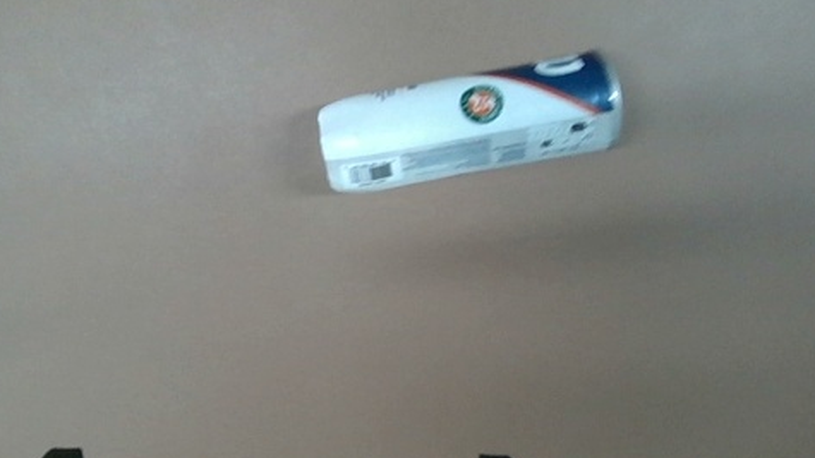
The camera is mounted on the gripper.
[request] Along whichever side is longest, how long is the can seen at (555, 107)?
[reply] roughly 21.4 cm
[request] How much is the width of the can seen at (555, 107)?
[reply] roughly 6.9 cm
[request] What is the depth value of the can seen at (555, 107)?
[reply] roughly 46.4 cm
